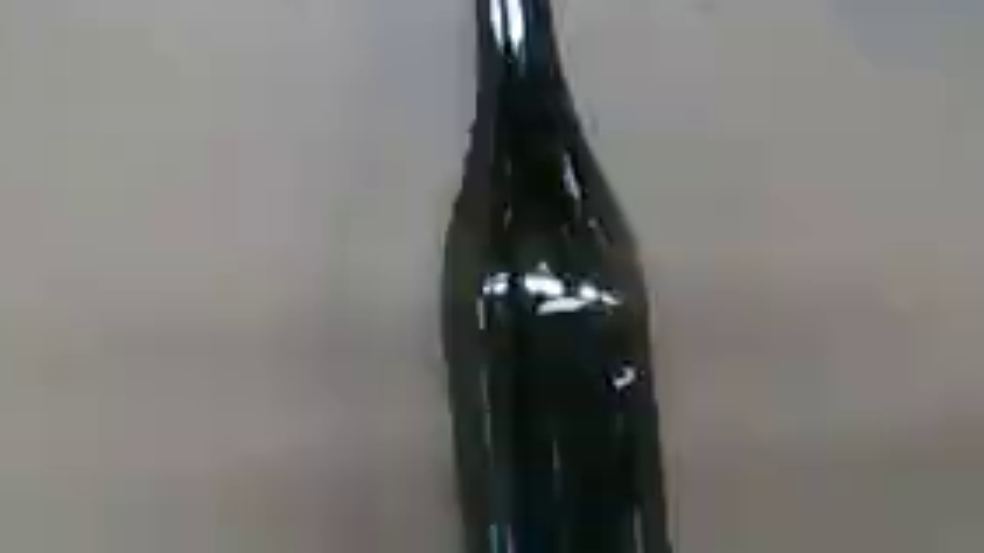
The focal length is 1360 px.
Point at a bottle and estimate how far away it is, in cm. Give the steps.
Position in the image: (548, 313)
Edge pixels: (447, 244), (625, 227)
Apparent span = sqrt((625 - 447)**2 + (244 - 227)**2) = 179 px
Physical span ~ 7.2 cm
Depth = focal length * physical span / apparent span = 1360 * 7.2 / 179 = 54.7 cm
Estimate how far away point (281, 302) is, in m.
0.606
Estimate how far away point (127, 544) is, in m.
0.620
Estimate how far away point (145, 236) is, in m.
0.601
